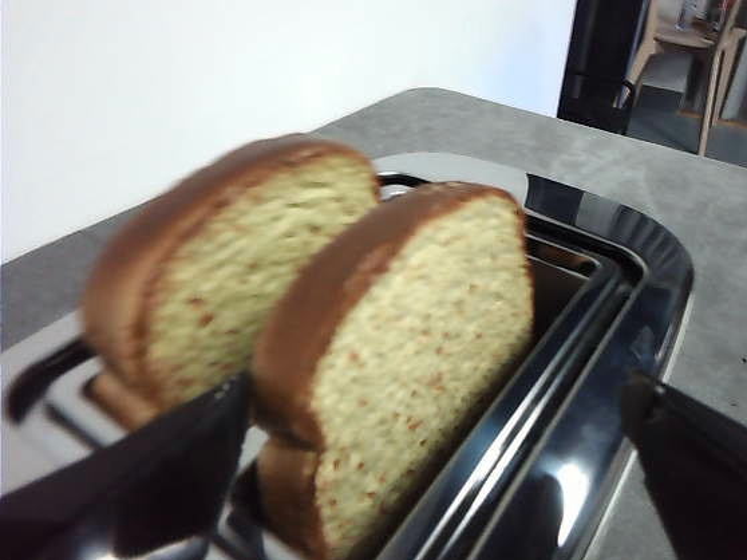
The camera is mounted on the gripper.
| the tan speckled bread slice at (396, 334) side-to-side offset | left: 1 centimetre |
